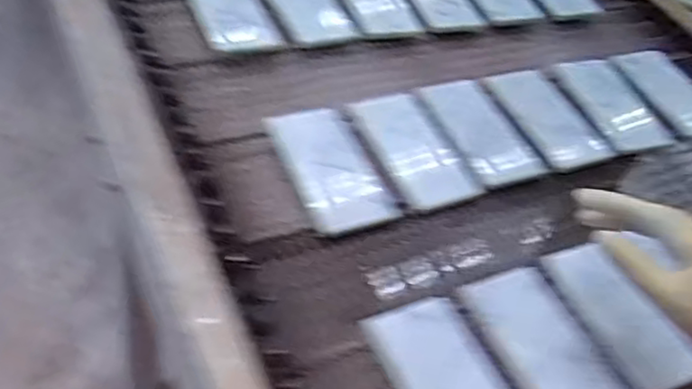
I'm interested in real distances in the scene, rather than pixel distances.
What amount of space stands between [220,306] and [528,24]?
744 mm

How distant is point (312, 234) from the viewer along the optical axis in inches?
27.97

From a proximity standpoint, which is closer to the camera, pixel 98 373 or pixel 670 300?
pixel 670 300

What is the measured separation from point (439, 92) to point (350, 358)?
0.397 m

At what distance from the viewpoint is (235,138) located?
0.777 m

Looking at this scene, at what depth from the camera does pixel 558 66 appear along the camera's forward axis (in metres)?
1.024

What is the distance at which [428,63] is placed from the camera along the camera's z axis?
1.003 meters

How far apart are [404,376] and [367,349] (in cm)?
4.0

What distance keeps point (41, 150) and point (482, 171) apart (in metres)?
1.364

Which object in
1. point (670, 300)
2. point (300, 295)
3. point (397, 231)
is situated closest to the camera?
point (670, 300)

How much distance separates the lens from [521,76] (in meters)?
0.991

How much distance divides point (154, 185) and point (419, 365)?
302 millimetres

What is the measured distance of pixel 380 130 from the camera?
84.5cm

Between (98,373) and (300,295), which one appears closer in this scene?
(300,295)

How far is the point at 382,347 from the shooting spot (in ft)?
2.103

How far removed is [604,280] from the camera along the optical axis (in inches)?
28.89

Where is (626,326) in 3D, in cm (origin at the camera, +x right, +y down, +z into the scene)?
(27.3, 12.8, 70.7)

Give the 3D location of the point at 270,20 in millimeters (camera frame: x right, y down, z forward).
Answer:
(-103, -237, 959)

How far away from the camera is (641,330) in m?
0.700

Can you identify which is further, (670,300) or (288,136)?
(288,136)

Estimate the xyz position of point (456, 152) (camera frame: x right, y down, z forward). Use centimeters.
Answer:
(12.9, -5.0, 84.1)

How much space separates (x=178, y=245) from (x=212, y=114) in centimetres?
20.4

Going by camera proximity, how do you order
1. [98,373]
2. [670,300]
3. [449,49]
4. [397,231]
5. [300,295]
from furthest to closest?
[98,373] → [449,49] → [397,231] → [300,295] → [670,300]
